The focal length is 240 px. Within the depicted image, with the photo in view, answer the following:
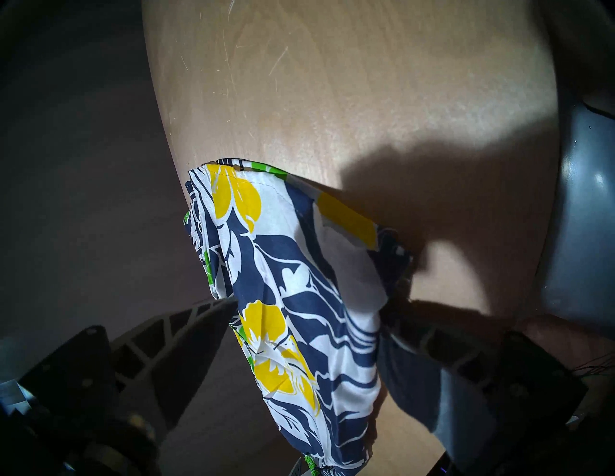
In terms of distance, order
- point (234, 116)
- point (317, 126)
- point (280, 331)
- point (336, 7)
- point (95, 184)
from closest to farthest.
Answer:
point (336, 7) < point (317, 126) < point (234, 116) < point (280, 331) < point (95, 184)

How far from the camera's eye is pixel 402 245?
8.5 cm

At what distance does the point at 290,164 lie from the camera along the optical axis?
12.4 cm

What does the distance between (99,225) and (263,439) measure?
74.11 inches

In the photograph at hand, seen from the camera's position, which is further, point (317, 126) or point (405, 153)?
point (317, 126)

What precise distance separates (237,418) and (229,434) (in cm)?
16.2

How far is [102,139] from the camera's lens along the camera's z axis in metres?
0.748

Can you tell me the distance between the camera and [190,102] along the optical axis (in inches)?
9.25

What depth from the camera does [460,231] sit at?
0.065 meters

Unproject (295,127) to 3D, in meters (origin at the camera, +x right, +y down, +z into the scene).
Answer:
(-0.004, -0.052, 0.109)

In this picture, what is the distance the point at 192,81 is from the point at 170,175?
2.849 ft

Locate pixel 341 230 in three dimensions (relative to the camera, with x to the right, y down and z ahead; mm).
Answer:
(14, -2, 85)

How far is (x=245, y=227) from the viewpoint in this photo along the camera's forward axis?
19.5cm

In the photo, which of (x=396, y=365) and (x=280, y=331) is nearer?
(x=396, y=365)

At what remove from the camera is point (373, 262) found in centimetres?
7.5

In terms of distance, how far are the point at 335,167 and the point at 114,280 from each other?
1189mm

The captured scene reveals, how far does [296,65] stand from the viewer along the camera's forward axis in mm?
92

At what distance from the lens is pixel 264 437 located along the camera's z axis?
160.0 cm

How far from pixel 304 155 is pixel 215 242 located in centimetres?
21.5

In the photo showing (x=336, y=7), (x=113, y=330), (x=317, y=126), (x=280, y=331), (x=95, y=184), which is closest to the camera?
(x=336, y=7)

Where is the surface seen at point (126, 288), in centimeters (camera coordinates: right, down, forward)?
(-79.0, 23.6, 94.8)
